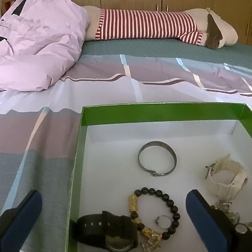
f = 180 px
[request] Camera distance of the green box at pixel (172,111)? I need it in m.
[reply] Roughly 0.261 m.
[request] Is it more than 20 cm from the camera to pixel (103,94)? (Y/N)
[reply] Y
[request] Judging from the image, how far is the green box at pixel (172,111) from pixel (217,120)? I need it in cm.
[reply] Looks like 9.1 cm.
